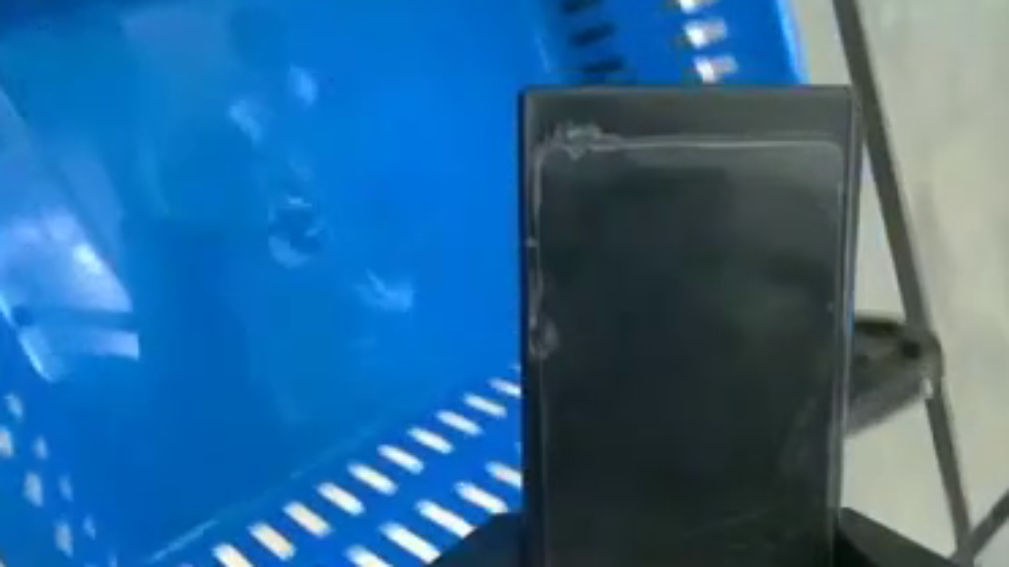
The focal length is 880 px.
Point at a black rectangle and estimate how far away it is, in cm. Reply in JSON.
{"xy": [687, 183], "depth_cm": 8.9}
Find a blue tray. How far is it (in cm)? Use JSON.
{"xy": [120, 120], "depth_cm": 14.8}
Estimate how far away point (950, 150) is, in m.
1.861
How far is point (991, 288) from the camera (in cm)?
202.5
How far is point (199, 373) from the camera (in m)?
0.160
